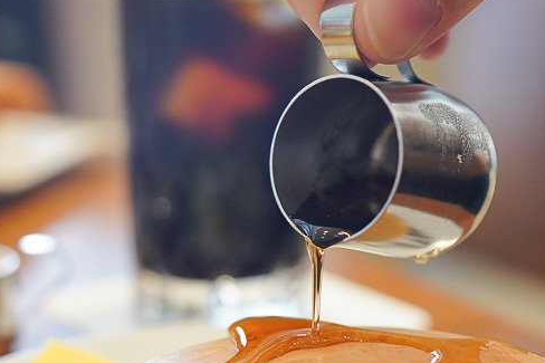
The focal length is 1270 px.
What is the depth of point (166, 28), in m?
0.422
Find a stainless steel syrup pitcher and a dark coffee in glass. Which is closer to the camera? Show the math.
Stainless steel syrup pitcher: at (379, 156), depth ~ 31.1 cm
Dark coffee in glass: at (211, 125), depth ~ 42.7 cm
Compare the depths: 31.1 < 42.7
Closer to the camera: stainless steel syrup pitcher
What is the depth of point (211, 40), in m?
0.421
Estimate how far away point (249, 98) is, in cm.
42.6
